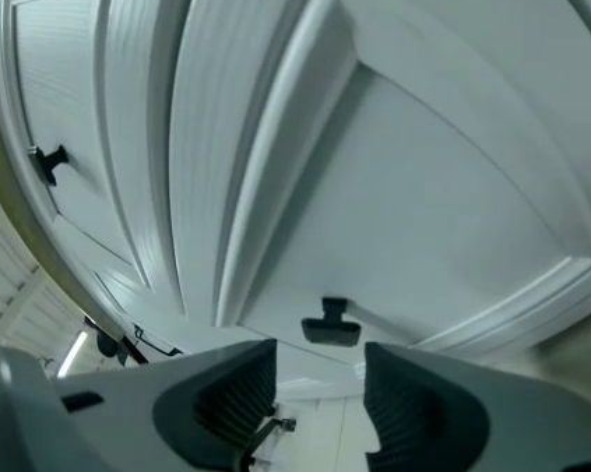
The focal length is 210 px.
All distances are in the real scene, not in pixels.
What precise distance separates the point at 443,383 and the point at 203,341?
299mm

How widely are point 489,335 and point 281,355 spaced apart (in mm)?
194

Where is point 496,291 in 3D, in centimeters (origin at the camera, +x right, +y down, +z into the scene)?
(9.9, 2.9, 7.6)

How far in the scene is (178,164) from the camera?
0.07 m

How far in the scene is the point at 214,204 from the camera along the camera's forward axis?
80 millimetres

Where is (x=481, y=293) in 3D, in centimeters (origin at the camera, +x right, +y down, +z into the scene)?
(9.2, 3.0, 8.1)

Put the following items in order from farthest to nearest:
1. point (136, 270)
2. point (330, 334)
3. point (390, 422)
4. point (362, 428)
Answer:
point (362, 428) → point (136, 270) → point (330, 334) → point (390, 422)

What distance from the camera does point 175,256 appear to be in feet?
0.40

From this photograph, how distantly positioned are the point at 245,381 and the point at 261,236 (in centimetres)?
5.6

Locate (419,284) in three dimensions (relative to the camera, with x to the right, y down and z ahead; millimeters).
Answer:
(59, 23, 89)

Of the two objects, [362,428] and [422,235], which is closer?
[422,235]

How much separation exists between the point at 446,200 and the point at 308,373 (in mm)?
267

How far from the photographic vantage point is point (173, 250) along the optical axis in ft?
0.39

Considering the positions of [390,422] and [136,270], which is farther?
[136,270]

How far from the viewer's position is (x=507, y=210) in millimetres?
53

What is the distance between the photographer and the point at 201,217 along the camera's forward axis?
3.43 inches

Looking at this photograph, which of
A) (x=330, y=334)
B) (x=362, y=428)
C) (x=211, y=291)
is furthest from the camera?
(x=362, y=428)

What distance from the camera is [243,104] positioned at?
0.170 ft

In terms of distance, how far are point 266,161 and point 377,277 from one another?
0.07 metres

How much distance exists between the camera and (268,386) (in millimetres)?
89

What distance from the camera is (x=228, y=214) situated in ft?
0.27

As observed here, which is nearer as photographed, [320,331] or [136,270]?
[320,331]
